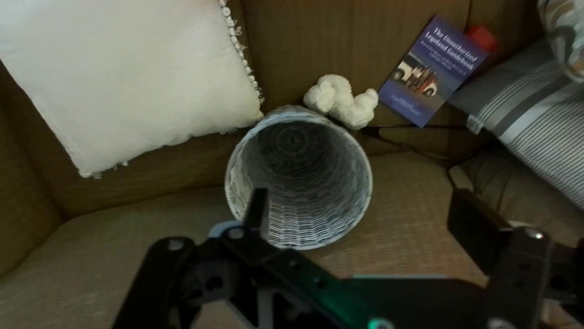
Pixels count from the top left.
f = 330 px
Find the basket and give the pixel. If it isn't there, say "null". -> 315,201
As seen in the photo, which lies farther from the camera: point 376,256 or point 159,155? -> point 159,155
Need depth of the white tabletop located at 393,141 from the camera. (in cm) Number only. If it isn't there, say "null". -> null
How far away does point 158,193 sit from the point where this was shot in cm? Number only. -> 86.9
